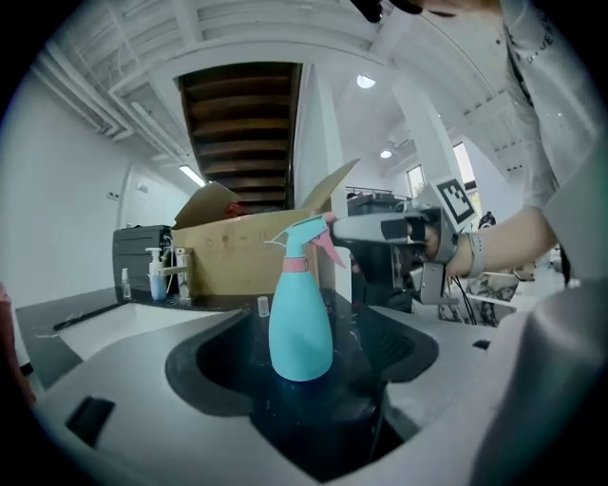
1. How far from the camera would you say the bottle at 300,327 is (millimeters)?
The bottle at 300,327 sits about 134 millimeters away.
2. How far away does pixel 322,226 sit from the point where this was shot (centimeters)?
The camera is 16 centimeters from pixel 322,226.
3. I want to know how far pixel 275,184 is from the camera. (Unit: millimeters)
Depth: 2094 millimeters.
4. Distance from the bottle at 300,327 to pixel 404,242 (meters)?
Around 0.14 meters, point to point.
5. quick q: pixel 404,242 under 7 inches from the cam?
Yes.
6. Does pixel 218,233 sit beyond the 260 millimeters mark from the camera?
Yes.
